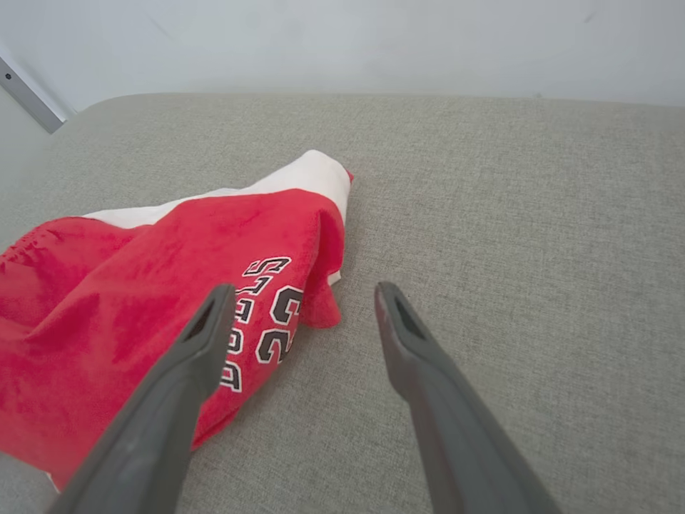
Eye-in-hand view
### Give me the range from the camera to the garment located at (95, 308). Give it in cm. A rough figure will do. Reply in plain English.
In this image, the depth of the garment located at (95, 308) is roughly 15 centimeters.

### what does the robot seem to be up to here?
it looks like it's getting ready to pick up or fold the cloth item lying on the surface.

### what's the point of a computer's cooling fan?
it moves air over hot parts so they don't overheat.

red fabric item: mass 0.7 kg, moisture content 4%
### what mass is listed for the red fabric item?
0.7 kg

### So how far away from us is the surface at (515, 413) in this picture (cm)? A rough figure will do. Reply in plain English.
The depth of the surface at (515, 413) is 15 centimeters.

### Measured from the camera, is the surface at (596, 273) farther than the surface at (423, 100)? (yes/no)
No

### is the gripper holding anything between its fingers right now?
no, it's empty

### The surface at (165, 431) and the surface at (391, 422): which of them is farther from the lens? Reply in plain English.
Ranking the surface at (165, 431) and the surface at (391, 422) by depth, the farther comes out as the surface at (391, 422).

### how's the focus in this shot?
the fabric and surface look fairly sharp, while the gripper fingers up close are blurry.

